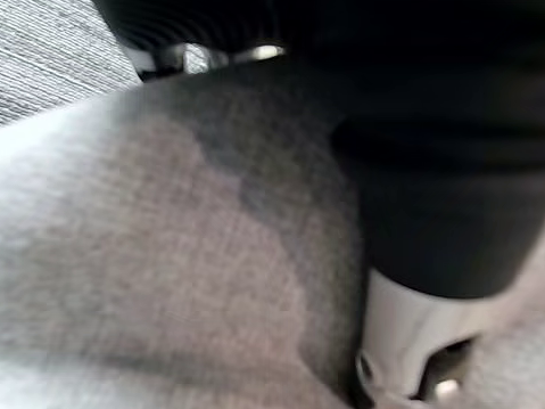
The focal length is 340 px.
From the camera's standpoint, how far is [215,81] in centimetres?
8.4

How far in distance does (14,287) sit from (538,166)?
100 millimetres

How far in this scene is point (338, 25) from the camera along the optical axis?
5.5cm

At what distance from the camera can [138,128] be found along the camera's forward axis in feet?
0.27

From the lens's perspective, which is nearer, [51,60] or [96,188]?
[96,188]

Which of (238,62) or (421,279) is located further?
(238,62)

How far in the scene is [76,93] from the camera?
1.173 ft

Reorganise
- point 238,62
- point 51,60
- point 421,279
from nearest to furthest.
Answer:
point 421,279
point 238,62
point 51,60

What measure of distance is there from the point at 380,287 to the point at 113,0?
0.08m

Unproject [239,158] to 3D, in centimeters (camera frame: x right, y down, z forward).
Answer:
(-0.8, -1.1, 8.1)

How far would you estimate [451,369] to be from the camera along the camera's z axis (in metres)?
0.08

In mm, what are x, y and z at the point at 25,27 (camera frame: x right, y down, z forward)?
(-239, -170, 347)

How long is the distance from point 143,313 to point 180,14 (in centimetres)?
6.4

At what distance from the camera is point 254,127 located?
3.19 inches

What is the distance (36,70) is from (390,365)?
1.321 ft

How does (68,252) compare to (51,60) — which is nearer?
(68,252)

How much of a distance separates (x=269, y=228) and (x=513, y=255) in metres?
0.05

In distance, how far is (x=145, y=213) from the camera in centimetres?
8.0

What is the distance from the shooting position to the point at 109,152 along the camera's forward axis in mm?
80

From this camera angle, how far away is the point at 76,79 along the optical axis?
36.2 centimetres

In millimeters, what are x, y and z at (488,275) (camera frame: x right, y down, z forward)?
(39, 13, 61)

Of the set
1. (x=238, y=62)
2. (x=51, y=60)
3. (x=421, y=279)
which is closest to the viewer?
(x=421, y=279)

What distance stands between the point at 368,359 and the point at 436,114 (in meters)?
0.06
